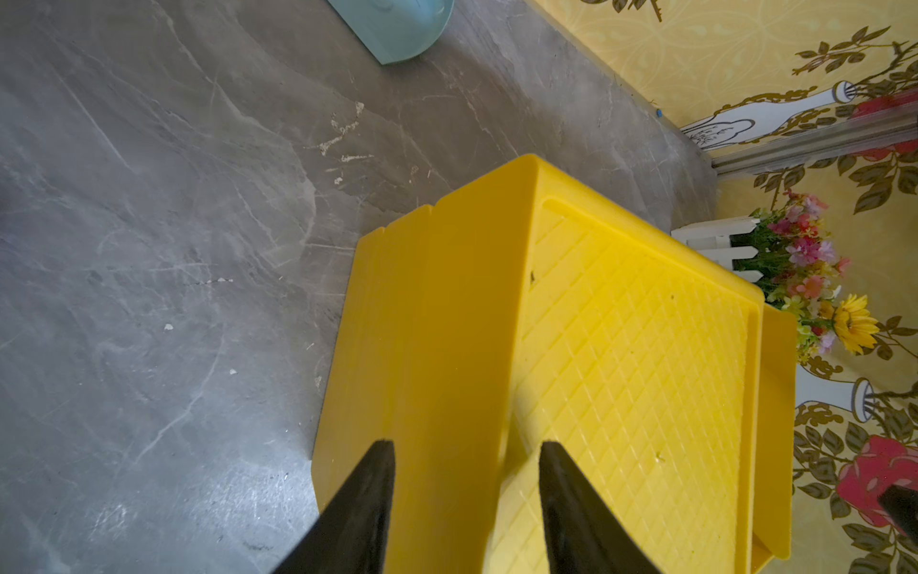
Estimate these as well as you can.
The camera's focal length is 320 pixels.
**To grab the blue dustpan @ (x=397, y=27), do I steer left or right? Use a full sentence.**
The side of the gripper that the blue dustpan @ (x=397, y=27) is on is the left.

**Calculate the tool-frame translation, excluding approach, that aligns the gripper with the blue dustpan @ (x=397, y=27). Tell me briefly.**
Move the gripper 61 mm left and 151 mm up.

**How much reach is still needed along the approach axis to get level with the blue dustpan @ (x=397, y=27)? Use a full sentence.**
Along where the gripper points, the separation between its tips and the blue dustpan @ (x=397, y=27) is 312 mm.

